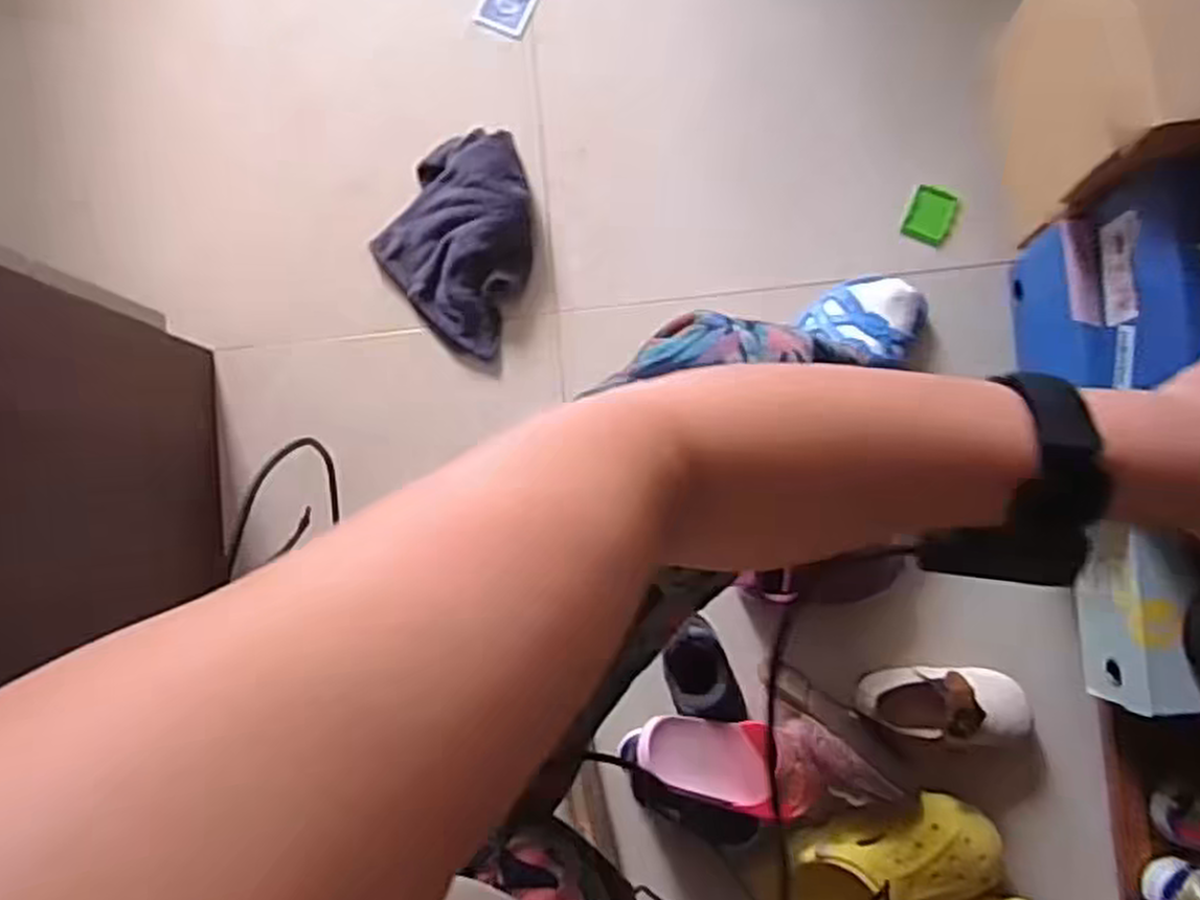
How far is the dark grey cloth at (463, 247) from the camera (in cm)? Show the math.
Edge pixels: (477, 128), (477, 366)
True span parallel to the image plane ≈ 25.3 cm
Apparent span = 366 - 128 = 238 px
Focal length ≈ 810 px
Depth = focal length * true span / apparent span = 810 * 25.3 / 238 = 86.1 cm
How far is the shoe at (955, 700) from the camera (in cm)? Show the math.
Edge pixels: (855, 705), (1030, 705)
True span parallel to the image plane ≈ 17.1 cm
Apparent span = 1030 - 855 = 175 px
Depth = focal length * true span / apparent span = 810 * 17.1 / 175 = 79.1 cm
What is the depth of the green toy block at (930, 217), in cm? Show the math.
Edge pixels: (943, 188), (919, 243)
True span parallel to the image plane ≈ 6.3 cm
Apparent span = sqrt((943 - 919)^2 + (243 - 188)^2) = 60 px
Depth = focal length * true span / apparent span = 810 * 6.3 / 60 = 85.0 cm
